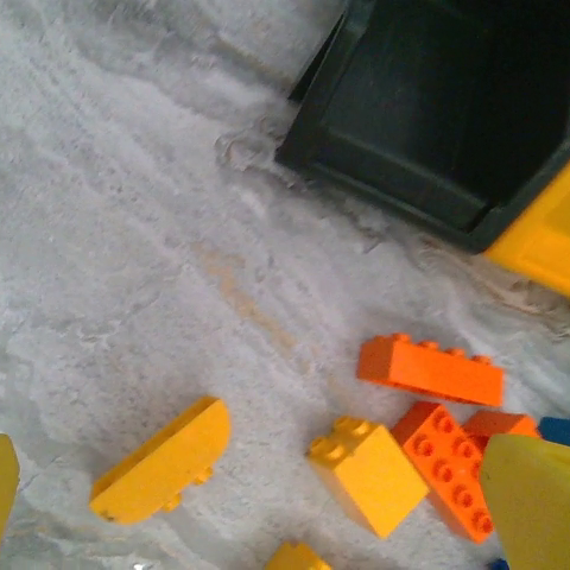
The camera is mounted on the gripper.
Someone wants to drag the yellow lego @ x=145, y=483 to the yellow-orange lego @ x=298, y=551. Do they drag it right or left in the picture?
A: right
B: left
A
hand right of the orange brick @ x=422, y=368?
A: Yes
B: No
B
For the gripper to reach the yellow-orange lego @ x=298, y=551, is the correct image-space direction down or up?
A: down
B: up
A
Considering only the image's vertical axis, to reach the yellow-orange lego @ x=298, y=551, which way does the orange brick @ x=422, y=368 need to move?
A: up
B: down
B
